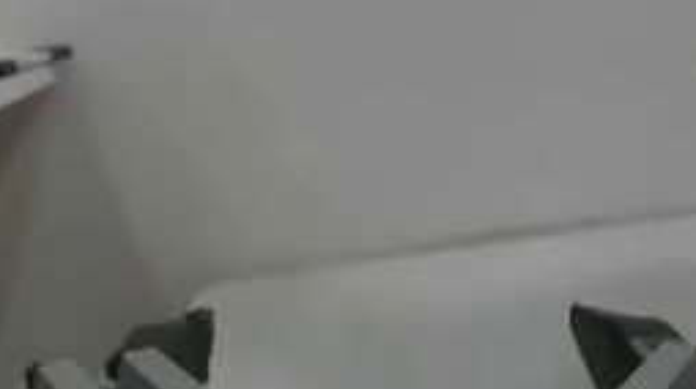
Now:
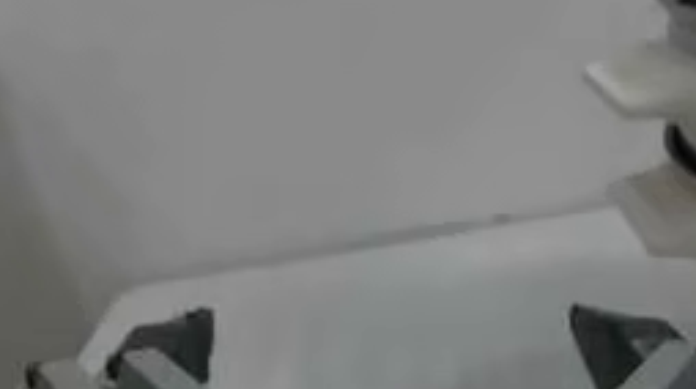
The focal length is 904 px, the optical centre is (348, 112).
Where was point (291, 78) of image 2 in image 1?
[379, 71]
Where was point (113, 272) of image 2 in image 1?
[198, 268]
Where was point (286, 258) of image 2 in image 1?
[369, 256]
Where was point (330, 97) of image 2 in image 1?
[418, 92]
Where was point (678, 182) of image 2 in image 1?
out of view
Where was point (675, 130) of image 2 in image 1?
out of view
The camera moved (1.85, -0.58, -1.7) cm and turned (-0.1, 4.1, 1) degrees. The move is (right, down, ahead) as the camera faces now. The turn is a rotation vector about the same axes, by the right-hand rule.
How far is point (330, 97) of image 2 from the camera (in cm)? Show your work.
In image 1: (418, 92)
Lens distortion: small
Corrected for the turn = (418, 92) rotated by (0.1, -4.1, -1) degrees = (353, 90)
Shift in x = 353 - 330 = 23 px
Pixels from centre = 353 - 348 = 5 px
Depth = (focal length * move right - pixels from centre * move ahead) / shift = (904 * 1.85 - 5 * (-1.7)) / 23 = (1672.4 - (-8.5)) / 23 = 1680.9 / 23 = 73.1 cm
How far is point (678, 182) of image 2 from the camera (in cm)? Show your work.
In image 1: out of view, so can't triangulate
Estimated depth ~ 39.5 cm
